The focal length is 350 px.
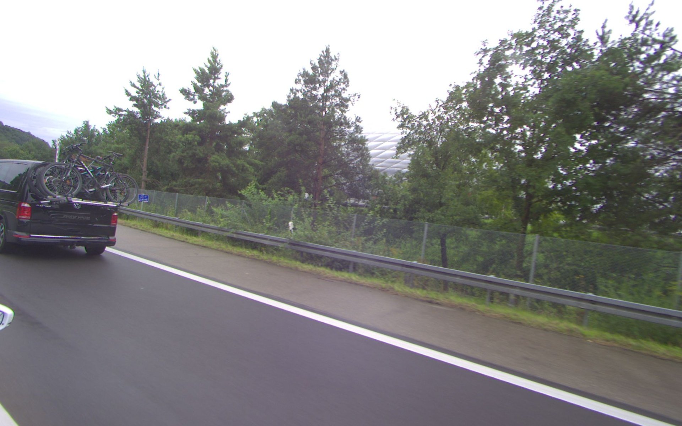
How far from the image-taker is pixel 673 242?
9437mm

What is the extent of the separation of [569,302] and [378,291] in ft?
13.6

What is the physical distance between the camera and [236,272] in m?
8.77

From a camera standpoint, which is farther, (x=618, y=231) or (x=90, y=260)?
(x=618, y=231)

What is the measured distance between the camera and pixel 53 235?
6379 millimetres

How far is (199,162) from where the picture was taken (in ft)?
86.0

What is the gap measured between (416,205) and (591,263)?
8.31 m

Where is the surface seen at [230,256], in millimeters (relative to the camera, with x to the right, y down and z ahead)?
(-3667, 1082, 11470)

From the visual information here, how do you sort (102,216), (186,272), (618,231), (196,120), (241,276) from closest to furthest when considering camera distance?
1. (102,216)
2. (186,272)
3. (241,276)
4. (618,231)
5. (196,120)

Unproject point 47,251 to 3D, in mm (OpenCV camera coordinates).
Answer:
(-5296, 509, 6291)

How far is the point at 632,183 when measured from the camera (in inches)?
389

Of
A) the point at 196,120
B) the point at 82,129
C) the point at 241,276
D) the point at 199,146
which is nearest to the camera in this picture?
the point at 241,276

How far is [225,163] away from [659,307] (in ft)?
69.5

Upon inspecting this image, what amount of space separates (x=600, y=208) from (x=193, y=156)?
70.7 feet

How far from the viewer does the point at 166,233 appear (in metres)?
15.5

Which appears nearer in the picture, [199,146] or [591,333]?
[591,333]

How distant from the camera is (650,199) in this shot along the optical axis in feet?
35.6

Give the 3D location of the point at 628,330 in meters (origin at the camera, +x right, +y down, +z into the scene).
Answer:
(5.90, 2.15, 7.24)

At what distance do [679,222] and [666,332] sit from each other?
16.9 ft

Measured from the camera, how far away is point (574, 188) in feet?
40.5

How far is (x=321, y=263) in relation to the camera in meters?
11.3

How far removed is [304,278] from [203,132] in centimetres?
1703

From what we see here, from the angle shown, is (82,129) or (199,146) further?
(82,129)
